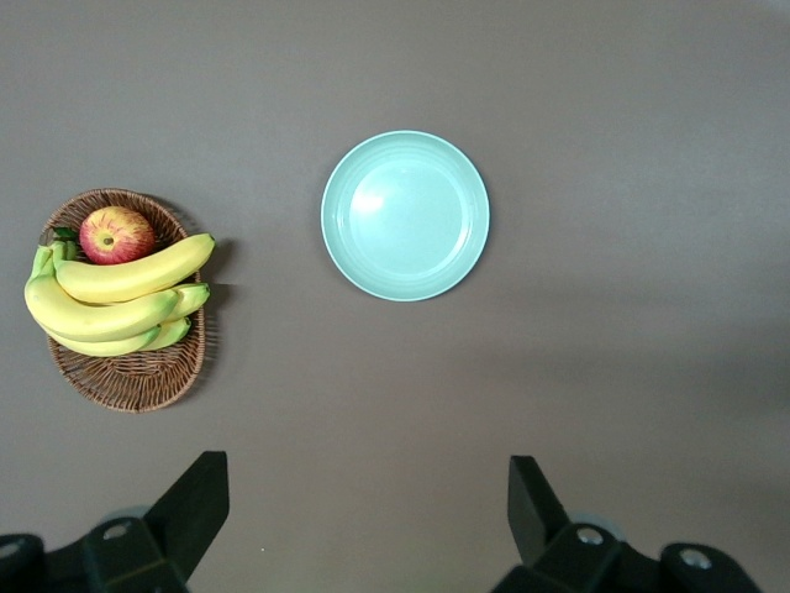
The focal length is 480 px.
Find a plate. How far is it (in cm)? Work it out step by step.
Pixel: (404, 206)
Endpoints: (405, 131), (405, 300)
Span in the image = 300 − 131 = 169 px
True span ≈ 19.7 cm
Distance from the camera = focal length × true span / span in the image = 480 × 19.7 / 169 = 56.0 cm
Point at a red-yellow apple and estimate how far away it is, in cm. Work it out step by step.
Pixel: (116, 235)
Endpoints: (117, 206), (117, 263)
Span in the image = 263 − 206 = 57 px
True span ≈ 6.4 cm
Distance from the camera = focal length × true span / span in the image = 480 × 6.4 / 57 = 53.9 cm
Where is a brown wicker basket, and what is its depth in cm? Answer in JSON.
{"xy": [138, 382], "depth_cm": 62.1}
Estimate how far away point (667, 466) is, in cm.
62.2
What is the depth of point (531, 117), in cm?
56.1
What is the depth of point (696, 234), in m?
0.575
